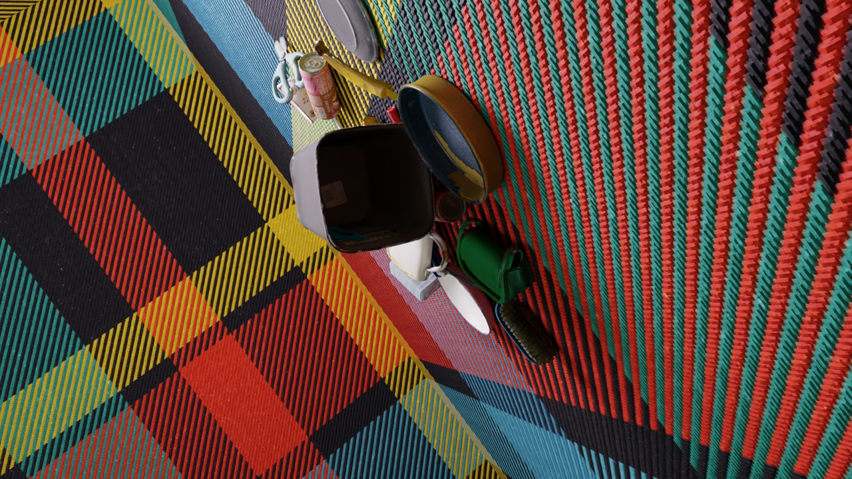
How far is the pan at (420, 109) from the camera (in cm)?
88.9
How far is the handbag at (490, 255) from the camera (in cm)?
100.4
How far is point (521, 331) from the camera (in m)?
1.09
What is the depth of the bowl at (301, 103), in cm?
137.6
